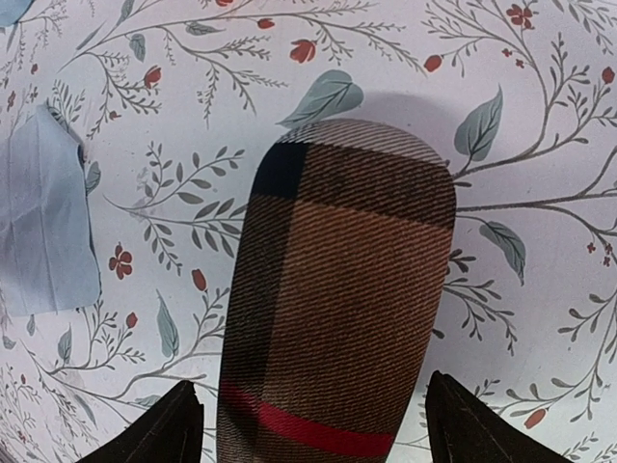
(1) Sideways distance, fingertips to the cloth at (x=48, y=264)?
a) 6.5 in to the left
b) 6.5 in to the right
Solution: a)
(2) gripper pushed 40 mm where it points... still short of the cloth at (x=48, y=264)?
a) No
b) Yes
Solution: b)
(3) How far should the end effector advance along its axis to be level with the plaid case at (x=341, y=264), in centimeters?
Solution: 0.7 cm
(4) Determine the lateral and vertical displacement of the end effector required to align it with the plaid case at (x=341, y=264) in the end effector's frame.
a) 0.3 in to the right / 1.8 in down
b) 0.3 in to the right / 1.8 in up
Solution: b)
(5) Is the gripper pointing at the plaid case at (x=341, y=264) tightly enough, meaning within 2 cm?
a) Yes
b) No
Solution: b)
